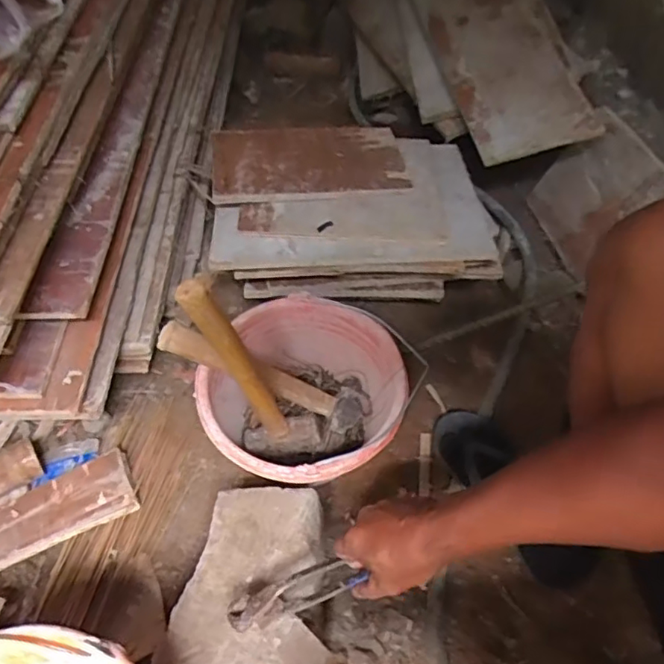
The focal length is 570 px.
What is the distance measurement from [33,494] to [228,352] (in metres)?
0.401

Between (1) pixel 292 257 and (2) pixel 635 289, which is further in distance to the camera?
(1) pixel 292 257

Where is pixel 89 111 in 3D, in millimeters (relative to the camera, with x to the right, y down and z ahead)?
(-371, -337, 877)

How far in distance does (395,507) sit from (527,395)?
1.711ft

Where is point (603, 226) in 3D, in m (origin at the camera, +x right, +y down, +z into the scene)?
(0.468, -0.182, 0.989)

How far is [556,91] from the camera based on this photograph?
1.025 m

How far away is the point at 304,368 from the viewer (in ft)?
2.793

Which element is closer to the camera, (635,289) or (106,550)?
(635,289)

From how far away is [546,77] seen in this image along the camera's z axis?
3.439 ft

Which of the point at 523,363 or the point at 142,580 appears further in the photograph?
the point at 523,363

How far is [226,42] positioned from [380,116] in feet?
1.544

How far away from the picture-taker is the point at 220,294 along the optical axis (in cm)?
106.7

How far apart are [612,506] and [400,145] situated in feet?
2.435

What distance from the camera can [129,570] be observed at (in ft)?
2.383

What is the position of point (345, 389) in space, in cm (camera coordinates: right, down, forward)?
(1.9, 8.1, 80.5)

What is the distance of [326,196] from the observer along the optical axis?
2.932ft

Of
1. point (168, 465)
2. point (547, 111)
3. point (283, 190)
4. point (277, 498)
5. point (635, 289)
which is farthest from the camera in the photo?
point (547, 111)

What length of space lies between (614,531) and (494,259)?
0.551 m

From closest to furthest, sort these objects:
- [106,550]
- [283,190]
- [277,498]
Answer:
1. [277,498]
2. [106,550]
3. [283,190]

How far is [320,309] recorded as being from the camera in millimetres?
779

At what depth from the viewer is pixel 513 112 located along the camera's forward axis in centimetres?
103.5

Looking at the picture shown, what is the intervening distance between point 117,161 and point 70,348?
33.2 cm

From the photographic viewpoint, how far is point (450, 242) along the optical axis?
33.71 inches
